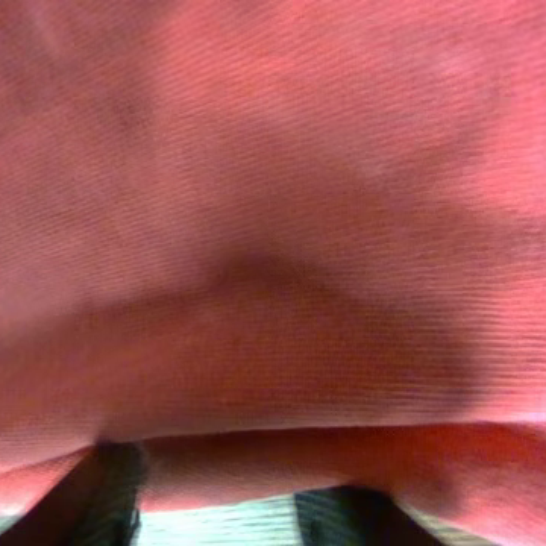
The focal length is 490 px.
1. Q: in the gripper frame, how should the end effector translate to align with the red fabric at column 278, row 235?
1.0 centimeters to the right; 4.4 centimeters up
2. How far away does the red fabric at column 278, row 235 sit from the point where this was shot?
7.6 centimeters
